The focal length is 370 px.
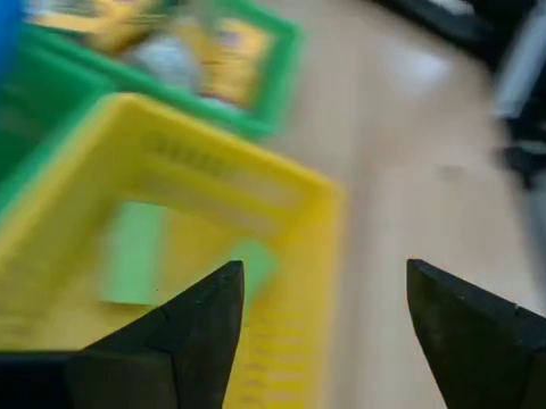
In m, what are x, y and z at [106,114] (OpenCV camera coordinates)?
(-0.069, -0.038, 0.156)

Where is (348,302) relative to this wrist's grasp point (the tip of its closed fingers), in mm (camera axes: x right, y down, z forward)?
(30, 38, 107)

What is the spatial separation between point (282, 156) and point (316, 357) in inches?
6.32

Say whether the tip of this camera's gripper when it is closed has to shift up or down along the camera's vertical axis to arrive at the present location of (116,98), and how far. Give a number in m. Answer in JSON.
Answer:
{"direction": "up", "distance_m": 0.066}

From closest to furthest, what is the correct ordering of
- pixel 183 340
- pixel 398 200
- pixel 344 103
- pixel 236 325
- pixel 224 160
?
pixel 183 340
pixel 236 325
pixel 224 160
pixel 398 200
pixel 344 103

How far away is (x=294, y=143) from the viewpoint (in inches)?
10.79

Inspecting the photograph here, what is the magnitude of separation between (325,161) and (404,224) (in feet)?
0.245

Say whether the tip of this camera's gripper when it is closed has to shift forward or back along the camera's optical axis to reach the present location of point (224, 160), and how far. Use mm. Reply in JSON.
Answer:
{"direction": "forward", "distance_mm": 67}

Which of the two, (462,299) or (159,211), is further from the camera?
(159,211)

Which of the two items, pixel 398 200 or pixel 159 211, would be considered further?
pixel 398 200

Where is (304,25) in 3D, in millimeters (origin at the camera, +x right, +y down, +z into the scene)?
(32, -183, 376)

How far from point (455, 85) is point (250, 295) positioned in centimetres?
39.7

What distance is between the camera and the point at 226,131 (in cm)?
18.1

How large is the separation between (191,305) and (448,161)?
0.327 meters

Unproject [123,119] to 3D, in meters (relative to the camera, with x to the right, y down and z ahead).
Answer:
(-0.066, -0.037, 0.165)

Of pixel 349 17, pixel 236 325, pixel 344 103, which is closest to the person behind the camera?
pixel 236 325

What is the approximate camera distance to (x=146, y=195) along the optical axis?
19.8cm

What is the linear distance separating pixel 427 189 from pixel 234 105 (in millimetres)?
179

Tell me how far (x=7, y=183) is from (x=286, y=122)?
18.0 centimetres

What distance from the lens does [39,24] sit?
175 mm

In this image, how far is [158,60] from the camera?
7.24 inches

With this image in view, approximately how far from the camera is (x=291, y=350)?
5.45 inches

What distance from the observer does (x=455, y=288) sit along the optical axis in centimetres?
8.2

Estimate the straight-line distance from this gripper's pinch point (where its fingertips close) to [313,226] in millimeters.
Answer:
69

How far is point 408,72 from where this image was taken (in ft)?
1.347

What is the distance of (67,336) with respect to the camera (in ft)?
0.509

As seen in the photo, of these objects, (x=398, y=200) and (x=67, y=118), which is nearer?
(x=67, y=118)
